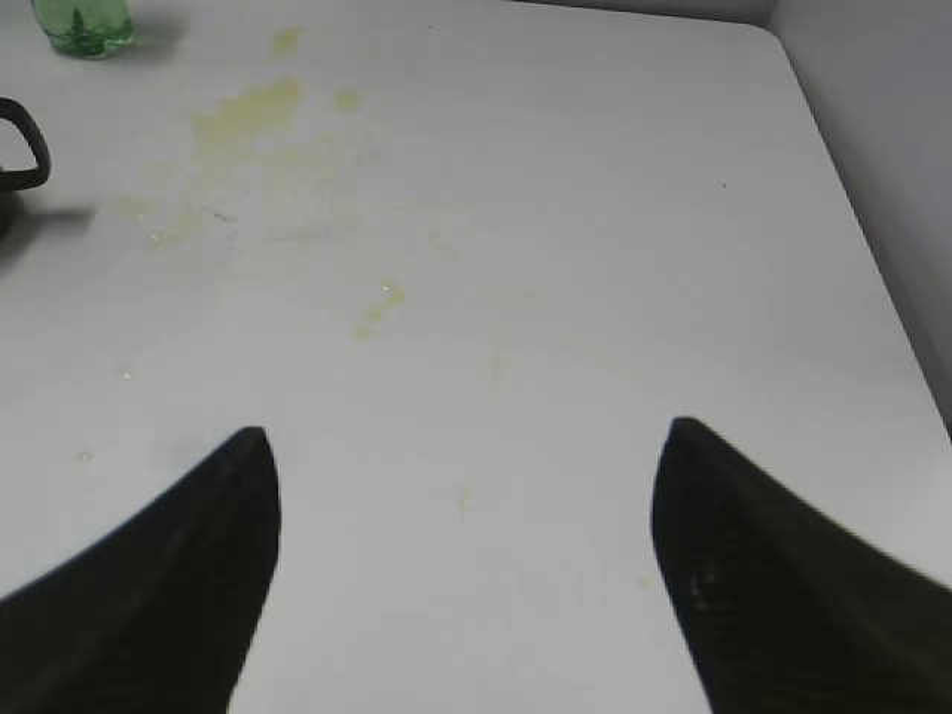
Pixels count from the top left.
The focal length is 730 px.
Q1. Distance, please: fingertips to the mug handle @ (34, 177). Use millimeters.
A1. 379

